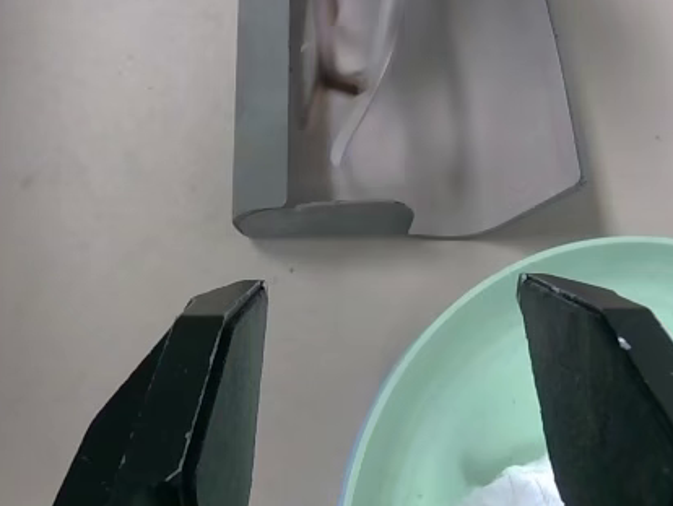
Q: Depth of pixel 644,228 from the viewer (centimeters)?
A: roughly 23.5 cm
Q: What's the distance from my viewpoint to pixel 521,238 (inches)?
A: roughly 8.9 in
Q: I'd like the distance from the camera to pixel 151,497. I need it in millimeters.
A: roughly 61 mm
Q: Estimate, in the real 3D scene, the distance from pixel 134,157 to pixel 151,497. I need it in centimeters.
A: roughly 17.6 cm
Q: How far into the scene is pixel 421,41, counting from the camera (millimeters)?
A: roughly 240 mm
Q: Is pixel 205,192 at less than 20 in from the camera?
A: yes
